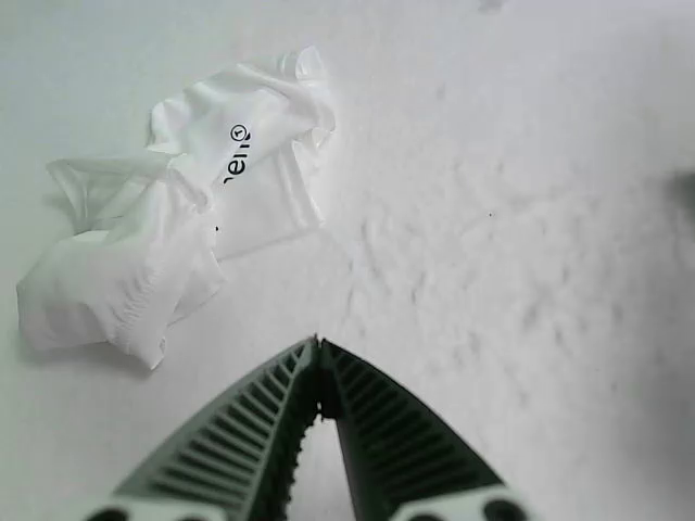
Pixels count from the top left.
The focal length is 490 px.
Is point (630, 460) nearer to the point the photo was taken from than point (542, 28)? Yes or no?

Yes

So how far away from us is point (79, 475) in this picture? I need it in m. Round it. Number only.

0.31

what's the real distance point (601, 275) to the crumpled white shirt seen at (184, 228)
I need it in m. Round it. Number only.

0.26

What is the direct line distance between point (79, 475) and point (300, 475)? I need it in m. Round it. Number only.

0.14

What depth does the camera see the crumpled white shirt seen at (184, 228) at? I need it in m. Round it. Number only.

0.32

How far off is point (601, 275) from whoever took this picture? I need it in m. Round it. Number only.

0.29

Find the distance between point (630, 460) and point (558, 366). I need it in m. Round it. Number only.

0.06

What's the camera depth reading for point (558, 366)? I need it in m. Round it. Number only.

0.28

